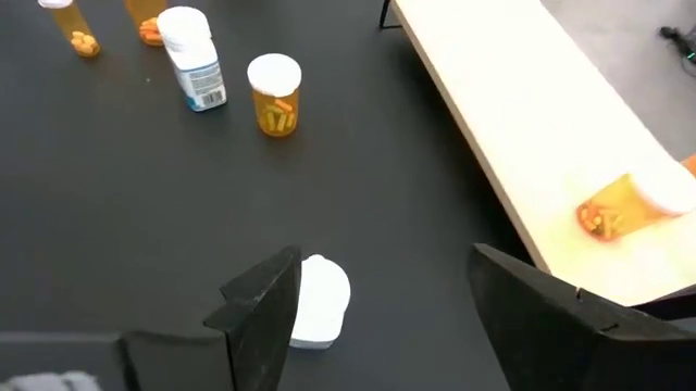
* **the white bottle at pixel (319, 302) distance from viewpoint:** 7.9 inches
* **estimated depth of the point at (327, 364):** 10.3 inches
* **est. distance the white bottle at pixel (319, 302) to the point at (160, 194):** 7.6 inches
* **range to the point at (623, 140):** 13.8 inches
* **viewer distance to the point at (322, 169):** 13.5 inches
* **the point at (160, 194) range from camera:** 12.1 inches
